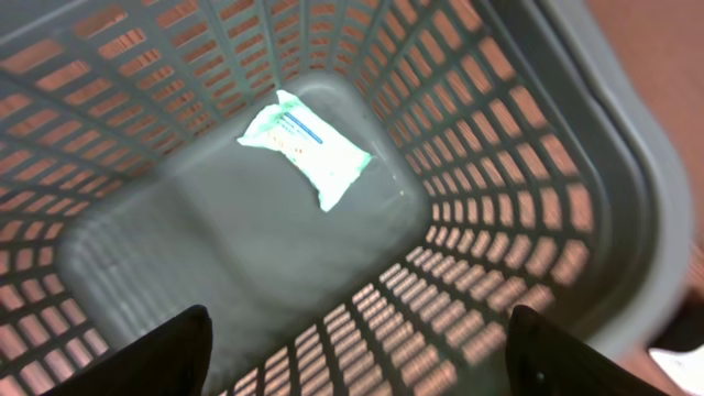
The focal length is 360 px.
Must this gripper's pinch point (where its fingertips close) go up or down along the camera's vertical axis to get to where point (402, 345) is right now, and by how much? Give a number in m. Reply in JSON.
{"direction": "down", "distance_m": 0.066}

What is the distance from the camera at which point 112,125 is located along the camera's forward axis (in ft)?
0.839

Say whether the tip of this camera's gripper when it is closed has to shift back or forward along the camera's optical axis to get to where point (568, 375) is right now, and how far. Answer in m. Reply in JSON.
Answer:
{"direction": "back", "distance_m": 0.027}

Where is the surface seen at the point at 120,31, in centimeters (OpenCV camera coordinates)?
(-12.5, -9.0, 19.0)

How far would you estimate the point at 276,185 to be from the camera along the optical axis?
39.2cm

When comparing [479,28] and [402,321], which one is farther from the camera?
[402,321]

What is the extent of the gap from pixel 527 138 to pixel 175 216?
0.337 m

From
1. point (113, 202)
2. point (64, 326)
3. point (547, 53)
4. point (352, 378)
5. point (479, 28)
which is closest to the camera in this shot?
point (547, 53)

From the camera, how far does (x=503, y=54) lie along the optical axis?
0.204 meters

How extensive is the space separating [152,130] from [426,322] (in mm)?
265

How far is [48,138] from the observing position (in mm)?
225

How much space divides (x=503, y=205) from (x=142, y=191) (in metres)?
0.348

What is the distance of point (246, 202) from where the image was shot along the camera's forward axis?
1.267 ft

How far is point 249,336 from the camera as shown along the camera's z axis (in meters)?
0.381

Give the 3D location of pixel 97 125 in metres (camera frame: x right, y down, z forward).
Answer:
(-0.177, -0.050, 0.245)

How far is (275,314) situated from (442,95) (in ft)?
0.913

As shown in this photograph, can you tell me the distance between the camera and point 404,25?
0.260m

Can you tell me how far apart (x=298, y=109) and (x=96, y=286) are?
27.5cm

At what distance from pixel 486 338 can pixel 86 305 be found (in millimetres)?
375

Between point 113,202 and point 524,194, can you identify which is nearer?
point 524,194

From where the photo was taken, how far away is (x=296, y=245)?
394 mm

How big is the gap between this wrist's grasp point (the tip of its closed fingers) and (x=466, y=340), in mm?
143

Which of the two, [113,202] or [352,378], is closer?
[352,378]

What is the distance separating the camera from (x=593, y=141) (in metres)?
0.188

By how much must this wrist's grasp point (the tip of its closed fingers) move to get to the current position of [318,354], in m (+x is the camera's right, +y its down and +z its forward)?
(-0.029, 0.100, 0.211)

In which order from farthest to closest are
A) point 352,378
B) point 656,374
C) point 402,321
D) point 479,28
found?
point 656,374
point 402,321
point 352,378
point 479,28

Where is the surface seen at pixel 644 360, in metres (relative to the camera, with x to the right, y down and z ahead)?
(0.397, 0.220, 0.482)
